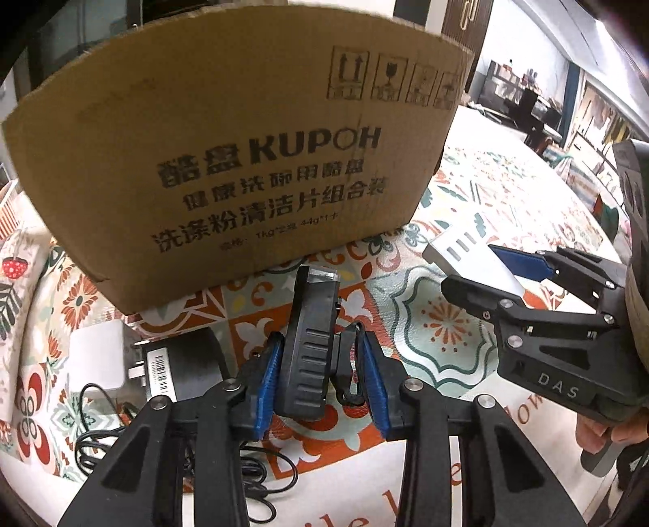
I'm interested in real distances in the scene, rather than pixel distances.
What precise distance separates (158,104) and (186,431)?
108 mm

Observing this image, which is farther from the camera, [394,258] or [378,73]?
[394,258]

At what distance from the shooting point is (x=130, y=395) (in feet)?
0.32

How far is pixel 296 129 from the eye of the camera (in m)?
0.09

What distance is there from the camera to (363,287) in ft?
0.55

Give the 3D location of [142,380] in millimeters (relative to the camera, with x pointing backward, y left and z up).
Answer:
(-106, 102, -60)

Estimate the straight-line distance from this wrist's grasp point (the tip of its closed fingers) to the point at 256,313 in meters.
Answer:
0.04

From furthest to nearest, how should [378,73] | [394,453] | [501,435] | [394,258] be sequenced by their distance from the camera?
[394,258], [394,453], [378,73], [501,435]

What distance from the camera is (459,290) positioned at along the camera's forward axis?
0.431 ft

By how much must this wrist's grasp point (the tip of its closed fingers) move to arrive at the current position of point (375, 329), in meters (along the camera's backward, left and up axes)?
(-0.020, -0.034, 0.001)

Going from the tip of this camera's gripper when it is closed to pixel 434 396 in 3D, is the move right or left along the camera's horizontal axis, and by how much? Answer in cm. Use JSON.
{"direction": "right", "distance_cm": 3.6}

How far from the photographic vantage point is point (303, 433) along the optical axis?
0.11m

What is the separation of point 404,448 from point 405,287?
10.8 centimetres

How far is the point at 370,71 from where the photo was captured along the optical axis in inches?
3.04

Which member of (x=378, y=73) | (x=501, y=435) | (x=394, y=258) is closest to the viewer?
(x=501, y=435)

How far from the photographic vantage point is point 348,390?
9.8cm

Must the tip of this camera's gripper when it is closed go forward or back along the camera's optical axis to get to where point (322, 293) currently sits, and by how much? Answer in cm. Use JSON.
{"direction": "back", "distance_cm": 2.1}

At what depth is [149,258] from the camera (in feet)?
0.34

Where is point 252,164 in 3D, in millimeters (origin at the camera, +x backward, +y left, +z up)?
(-95, 29, 47)

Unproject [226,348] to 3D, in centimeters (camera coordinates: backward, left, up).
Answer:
(-13.5, 5.6, -4.3)

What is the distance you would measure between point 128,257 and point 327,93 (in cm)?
11.9

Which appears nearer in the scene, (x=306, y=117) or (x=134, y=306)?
(x=306, y=117)

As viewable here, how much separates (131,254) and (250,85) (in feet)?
0.31

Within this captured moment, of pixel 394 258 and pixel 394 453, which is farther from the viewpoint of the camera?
pixel 394 258

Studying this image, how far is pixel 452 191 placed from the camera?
25.0 centimetres

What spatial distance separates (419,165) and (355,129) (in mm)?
62

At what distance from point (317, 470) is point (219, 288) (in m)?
0.13
